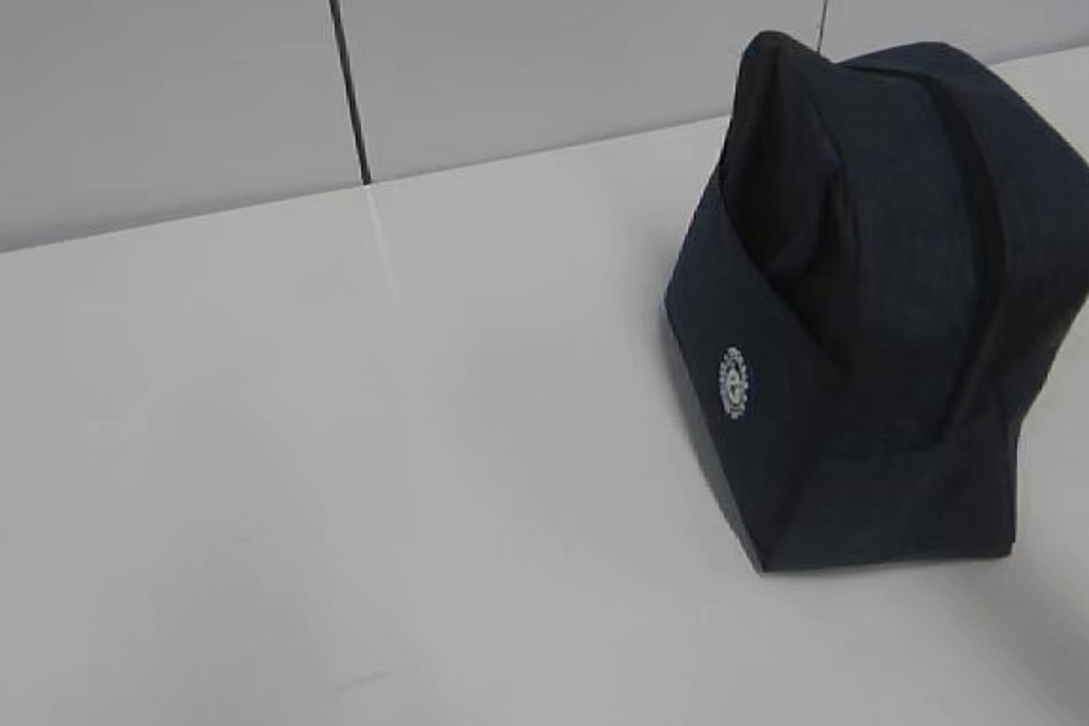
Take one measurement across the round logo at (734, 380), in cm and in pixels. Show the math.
Physical span ≈ 3.2 cm
Opposite edges: (734, 346), (734, 420)
Apparent span = 420 - 346 = 74 px
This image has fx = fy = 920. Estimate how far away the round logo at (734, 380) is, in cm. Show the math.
Distance = focal length · physical span / apparent span = 920 · 3.2 / 74 = 39.8 cm
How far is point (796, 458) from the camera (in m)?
0.36
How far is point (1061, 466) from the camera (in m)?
0.43
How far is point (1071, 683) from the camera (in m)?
0.36
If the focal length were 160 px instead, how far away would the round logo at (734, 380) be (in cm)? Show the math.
Distance = focal length · physical span / apparent span = 160 · 3.2 / 74 = 6.9 cm
